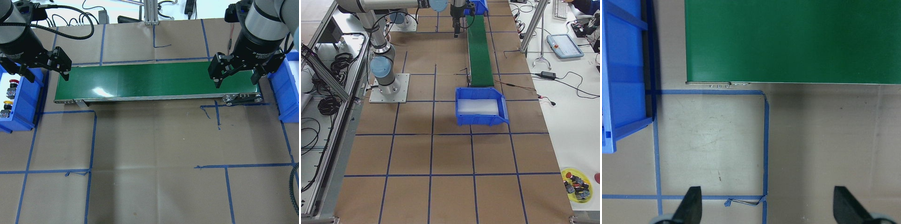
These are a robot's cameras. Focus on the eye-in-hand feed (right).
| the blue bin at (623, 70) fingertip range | 0.343 meters |
